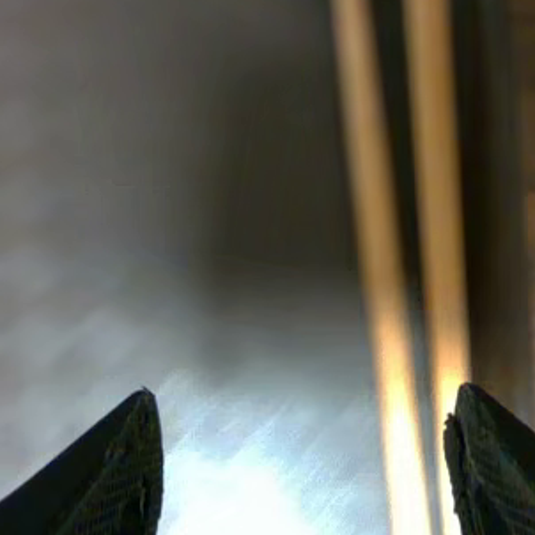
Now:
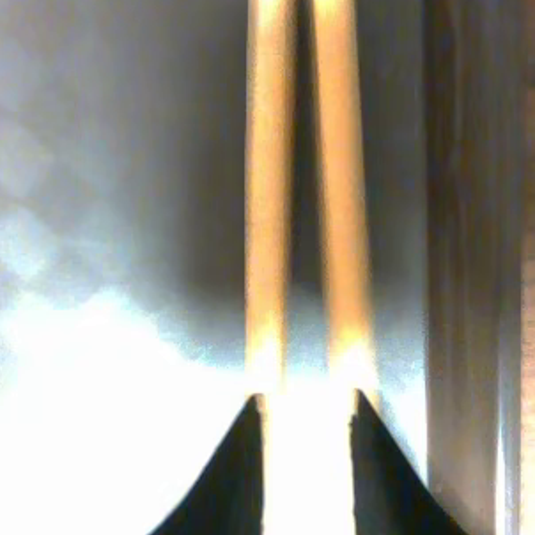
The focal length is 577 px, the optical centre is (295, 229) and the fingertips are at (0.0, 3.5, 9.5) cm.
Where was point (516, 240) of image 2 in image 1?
[527, 319]
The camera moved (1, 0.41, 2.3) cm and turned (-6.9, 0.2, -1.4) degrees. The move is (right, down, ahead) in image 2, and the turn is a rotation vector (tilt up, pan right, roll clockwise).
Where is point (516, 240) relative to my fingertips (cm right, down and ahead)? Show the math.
Same point in image 1: (527, 319)
Lens distortion: small, but the shift is too small to rely on once the turn is undone
Depth by eye ≈ 12.1 cm
Right of the camera = (x − centre x) × depth ÷ focal length = (516 − 295) × 12.1 ÷ 577 = 4.6 cm
Down from the camera = (y − centre y) × depth ÷ focal length = (240 − 229) × 12.1 ÷ 577 = 0.2 cm
From the fingertips = (right, down, depth) − fingertips = (4.6, 0.2, 12.1) − (0.0, 3.5, 9.5) = (4.6, -3.3, 2.6) cm
Between the fingers? no
